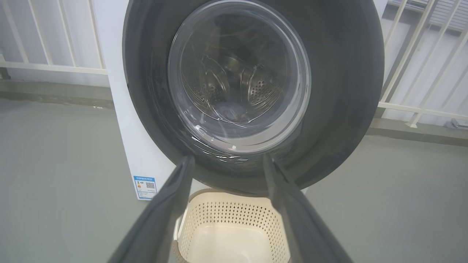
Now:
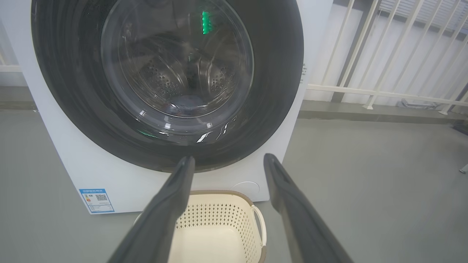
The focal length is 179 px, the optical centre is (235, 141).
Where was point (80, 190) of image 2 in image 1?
[134, 177]
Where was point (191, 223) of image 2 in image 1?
[223, 219]
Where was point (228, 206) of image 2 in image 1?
[259, 208]
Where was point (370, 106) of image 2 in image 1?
[414, 125]
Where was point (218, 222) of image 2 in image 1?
[248, 222]
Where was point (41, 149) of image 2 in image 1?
[99, 140]
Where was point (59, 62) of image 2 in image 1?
[140, 70]
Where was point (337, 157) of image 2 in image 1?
[373, 175]
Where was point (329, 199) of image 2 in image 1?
[361, 216]
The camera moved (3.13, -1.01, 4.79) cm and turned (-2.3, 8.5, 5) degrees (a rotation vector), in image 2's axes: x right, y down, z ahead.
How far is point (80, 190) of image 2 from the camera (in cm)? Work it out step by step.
Match in image 1: (134, 177)
Lens distortion: too large to triangulate
Estimated depth ≈ 48.3 cm
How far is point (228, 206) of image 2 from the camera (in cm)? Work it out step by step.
Match in image 1: (259, 208)
Lens distortion: small
Corrected for the turn = (259, 208) rotated by (2.3, -8.5, -5) degrees = (237, 198)
Shift in x = 237 - 228 = 9 px, too small to triangulate
Estimated depth ≈ 55.3 cm
